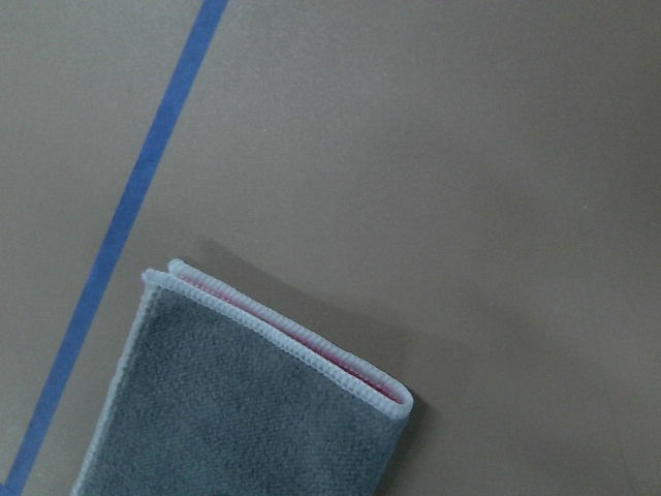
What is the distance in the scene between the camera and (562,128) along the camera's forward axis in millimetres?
172

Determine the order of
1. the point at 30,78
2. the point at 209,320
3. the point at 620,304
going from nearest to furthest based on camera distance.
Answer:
1. the point at 620,304
2. the point at 209,320
3. the point at 30,78

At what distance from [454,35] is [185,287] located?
14.4cm

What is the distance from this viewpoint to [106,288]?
0.711 feet

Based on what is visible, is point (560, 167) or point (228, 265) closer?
point (560, 167)

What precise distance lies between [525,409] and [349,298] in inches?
3.12

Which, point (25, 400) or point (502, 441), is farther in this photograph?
point (25, 400)

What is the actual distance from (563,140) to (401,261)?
0.07 m

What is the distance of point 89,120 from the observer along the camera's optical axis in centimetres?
21.3

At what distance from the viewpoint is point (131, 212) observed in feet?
0.69

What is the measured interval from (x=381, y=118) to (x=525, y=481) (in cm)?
15.1

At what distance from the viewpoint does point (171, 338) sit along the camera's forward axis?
0.20 m

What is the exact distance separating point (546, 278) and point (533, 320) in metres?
0.02

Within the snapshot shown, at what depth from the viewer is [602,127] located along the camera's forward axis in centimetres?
17.0

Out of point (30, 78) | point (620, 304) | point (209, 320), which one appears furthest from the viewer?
point (30, 78)

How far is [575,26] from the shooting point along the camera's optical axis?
169 mm

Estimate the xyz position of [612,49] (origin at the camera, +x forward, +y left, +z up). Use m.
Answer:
(0.167, -0.099, 0.069)

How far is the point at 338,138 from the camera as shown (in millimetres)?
190

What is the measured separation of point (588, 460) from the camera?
0.584ft

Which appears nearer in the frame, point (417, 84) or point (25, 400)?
point (417, 84)

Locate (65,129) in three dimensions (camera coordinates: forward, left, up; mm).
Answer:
(216, 120, 53)

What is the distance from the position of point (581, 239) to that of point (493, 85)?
6.5 cm

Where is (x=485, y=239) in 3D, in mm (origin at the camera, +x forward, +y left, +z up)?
(181, -59, 3)
